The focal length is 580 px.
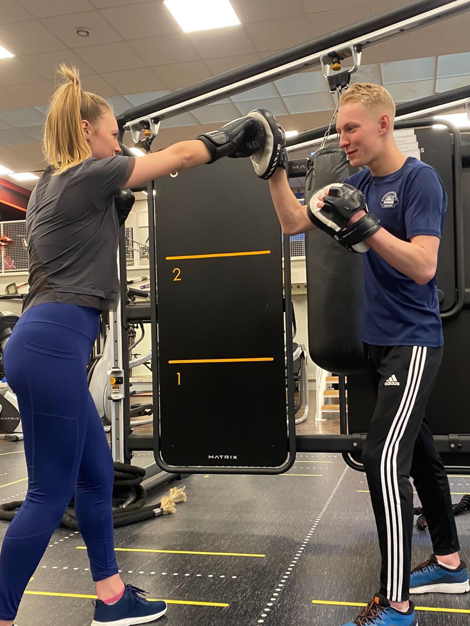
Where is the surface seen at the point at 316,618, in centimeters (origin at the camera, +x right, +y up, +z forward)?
(24, -89, 166)

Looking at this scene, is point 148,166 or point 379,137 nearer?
point 148,166

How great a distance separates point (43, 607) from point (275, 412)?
1.18 m

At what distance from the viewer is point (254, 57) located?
20.9ft

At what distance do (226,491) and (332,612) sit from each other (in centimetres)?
168

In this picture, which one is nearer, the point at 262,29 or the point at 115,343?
the point at 115,343

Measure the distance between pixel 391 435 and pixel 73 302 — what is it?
0.91 m

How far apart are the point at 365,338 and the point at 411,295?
0.19 m

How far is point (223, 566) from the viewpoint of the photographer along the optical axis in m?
2.11

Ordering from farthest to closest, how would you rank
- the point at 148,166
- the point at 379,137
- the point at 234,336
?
1. the point at 234,336
2. the point at 379,137
3. the point at 148,166

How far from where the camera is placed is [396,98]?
7659mm

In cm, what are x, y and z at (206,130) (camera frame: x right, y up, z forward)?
(-42, 267, 855)

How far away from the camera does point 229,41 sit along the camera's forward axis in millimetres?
5899

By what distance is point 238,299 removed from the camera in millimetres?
2591

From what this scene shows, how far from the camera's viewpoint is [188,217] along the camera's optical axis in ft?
8.81

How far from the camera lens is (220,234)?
2.64 m

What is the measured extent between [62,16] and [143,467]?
422 cm

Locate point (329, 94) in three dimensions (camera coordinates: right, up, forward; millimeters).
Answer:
(1203, 2780, 7421)

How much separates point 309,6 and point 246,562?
4921mm

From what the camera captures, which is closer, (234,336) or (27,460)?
(27,460)

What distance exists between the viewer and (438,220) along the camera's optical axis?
1.59 metres

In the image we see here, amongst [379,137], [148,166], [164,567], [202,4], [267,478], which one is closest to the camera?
[148,166]

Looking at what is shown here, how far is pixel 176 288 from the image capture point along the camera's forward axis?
2.70 meters
